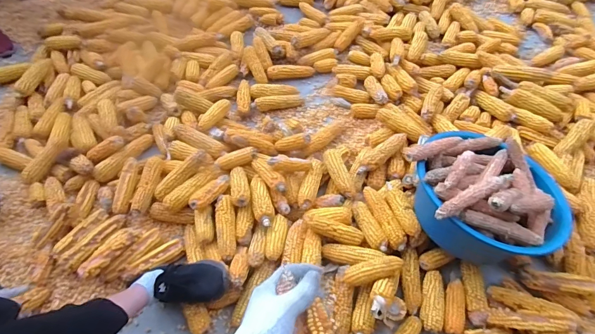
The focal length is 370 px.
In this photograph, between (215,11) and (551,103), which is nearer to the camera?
(551,103)

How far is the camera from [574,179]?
95.8 centimetres

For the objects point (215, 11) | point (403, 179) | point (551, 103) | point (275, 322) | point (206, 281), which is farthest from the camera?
point (215, 11)

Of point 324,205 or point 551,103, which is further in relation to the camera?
point 551,103

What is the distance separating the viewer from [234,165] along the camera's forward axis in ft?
3.397

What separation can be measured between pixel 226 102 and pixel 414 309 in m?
0.802

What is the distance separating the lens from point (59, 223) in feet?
3.039

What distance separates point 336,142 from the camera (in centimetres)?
116.1

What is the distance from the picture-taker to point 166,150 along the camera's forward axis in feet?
3.549

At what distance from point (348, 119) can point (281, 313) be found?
2.886 ft

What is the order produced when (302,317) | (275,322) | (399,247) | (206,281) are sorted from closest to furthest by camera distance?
(275,322)
(302,317)
(206,281)
(399,247)

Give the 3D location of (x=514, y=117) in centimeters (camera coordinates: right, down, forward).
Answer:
(67.0, -15.3, 113.7)

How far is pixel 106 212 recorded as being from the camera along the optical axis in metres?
0.988

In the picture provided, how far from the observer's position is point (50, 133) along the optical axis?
1.131 m

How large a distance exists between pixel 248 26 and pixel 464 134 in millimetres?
952

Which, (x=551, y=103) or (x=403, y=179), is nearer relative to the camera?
(x=403, y=179)

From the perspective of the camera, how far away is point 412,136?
108.2 cm

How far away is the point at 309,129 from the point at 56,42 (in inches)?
40.57

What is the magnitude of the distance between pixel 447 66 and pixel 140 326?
48.24 inches

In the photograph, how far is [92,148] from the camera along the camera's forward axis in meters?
1.046

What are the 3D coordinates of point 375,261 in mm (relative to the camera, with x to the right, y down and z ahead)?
(177, 214, 836)

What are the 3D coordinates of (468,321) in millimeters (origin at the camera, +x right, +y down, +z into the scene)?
(393, 355, 846)

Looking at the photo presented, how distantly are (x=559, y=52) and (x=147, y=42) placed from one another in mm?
1498
